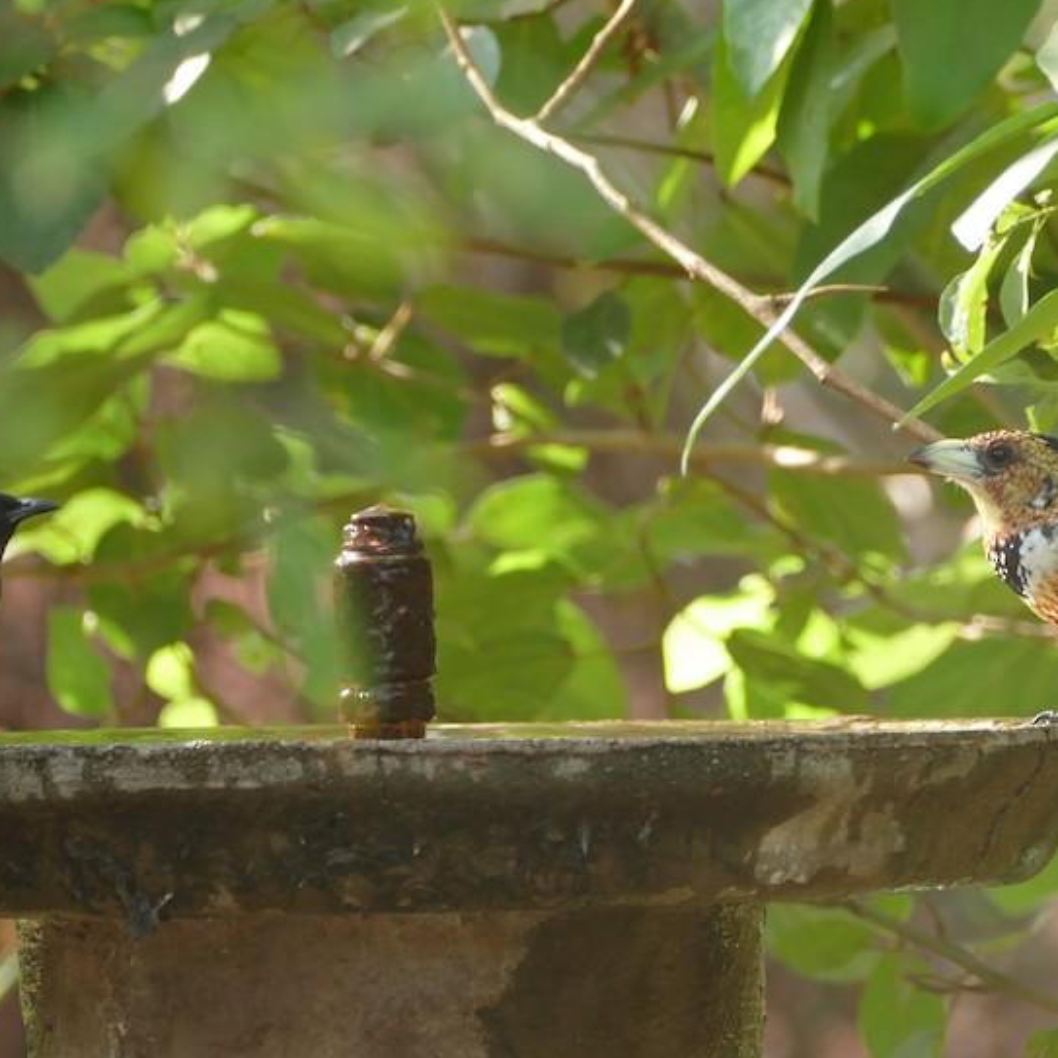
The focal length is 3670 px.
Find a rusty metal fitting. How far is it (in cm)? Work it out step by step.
Location: (384, 626)
Edges: (380, 503), (388, 739)
Span in the image = sqrt((388 - 380)^2 + (739 - 503)^2) = 236 px
Actual span: about 10.1 cm
Depth = focal length * actual span / span in the image = 3670 * 10.1 / 236 = 157.1 cm
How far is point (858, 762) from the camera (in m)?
1.432
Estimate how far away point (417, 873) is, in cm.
139.2
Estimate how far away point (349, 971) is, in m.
1.526
